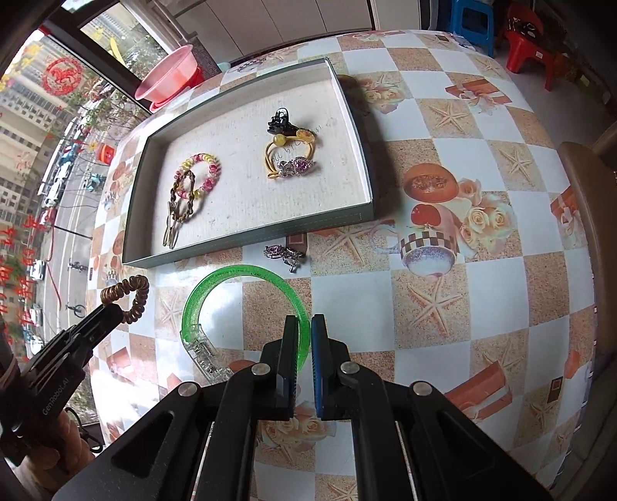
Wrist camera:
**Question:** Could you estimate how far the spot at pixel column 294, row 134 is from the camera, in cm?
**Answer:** Roughly 22.1 centimeters.

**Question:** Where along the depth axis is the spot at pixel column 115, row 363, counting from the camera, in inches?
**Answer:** The camera is 10.4 inches from the spot at pixel column 115, row 363.

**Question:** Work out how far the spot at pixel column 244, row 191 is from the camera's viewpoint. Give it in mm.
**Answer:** The camera is 231 millimeters from the spot at pixel column 244, row 191.

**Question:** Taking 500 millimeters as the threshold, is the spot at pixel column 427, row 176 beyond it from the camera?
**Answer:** No

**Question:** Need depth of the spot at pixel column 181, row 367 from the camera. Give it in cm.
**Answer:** Close to 22.3 centimeters.

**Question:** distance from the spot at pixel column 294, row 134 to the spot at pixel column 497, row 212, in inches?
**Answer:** It's about 8.5 inches.

